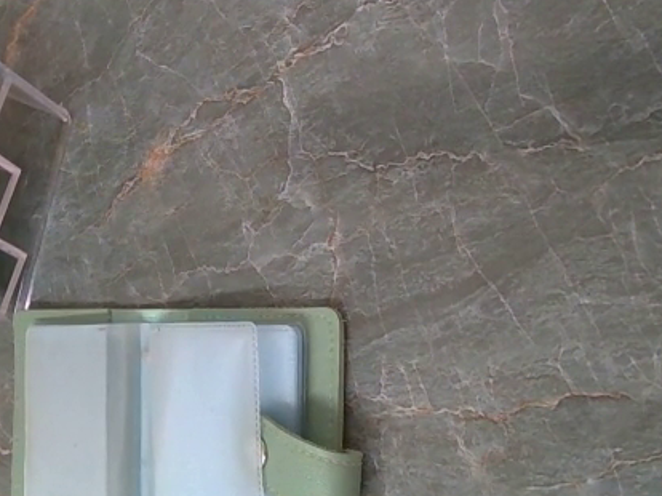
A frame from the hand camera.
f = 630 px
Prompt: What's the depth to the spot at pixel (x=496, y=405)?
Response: Roughly 0.160 m

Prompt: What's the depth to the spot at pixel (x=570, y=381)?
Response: Roughly 0.151 m

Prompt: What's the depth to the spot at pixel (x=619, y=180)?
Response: Roughly 0.150 m

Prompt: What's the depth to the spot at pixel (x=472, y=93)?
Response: Roughly 0.172 m

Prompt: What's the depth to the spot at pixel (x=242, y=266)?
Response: Roughly 0.208 m

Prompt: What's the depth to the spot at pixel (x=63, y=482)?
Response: Roughly 0.230 m

